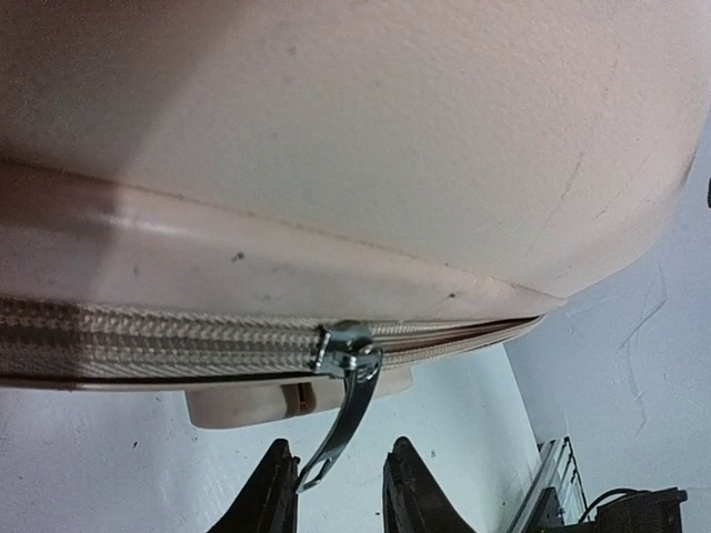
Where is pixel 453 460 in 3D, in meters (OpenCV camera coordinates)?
(0.087, 0.162, 0.271)

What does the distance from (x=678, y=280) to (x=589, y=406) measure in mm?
195

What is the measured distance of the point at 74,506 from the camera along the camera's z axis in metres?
0.10

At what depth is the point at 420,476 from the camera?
0.07 meters

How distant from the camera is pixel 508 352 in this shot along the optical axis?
466 millimetres

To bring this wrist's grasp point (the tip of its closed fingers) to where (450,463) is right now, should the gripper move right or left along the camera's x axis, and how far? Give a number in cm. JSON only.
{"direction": "right", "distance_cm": 8.4}

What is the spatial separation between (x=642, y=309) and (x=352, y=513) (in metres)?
0.41

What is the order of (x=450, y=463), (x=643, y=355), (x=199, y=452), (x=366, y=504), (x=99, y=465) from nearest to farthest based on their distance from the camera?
1. (x=99, y=465)
2. (x=199, y=452)
3. (x=366, y=504)
4. (x=450, y=463)
5. (x=643, y=355)

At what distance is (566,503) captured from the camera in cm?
36.8

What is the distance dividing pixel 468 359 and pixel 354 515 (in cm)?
21.4

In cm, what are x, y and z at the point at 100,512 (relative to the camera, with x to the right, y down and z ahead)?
(-9.5, 9.7, 10.2)

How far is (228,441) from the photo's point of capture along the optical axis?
0.16 m

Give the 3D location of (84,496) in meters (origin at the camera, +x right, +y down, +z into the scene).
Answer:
(-0.100, 0.090, 0.101)

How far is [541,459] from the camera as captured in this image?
399mm

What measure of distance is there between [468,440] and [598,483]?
28.9 cm

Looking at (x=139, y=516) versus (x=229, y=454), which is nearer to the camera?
(x=139, y=516)

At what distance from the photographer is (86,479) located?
0.345 ft

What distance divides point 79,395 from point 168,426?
0.04 m

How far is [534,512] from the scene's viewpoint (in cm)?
30.5

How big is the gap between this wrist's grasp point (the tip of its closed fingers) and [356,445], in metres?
0.13

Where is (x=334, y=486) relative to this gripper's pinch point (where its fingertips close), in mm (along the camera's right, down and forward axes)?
(-5, 74, 94)

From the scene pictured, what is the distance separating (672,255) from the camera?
336 millimetres

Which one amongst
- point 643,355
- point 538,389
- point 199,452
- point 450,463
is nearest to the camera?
point 199,452

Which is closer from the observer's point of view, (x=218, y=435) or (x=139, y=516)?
(x=139, y=516)

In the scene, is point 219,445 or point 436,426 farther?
point 436,426

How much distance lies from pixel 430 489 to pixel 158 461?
121 millimetres
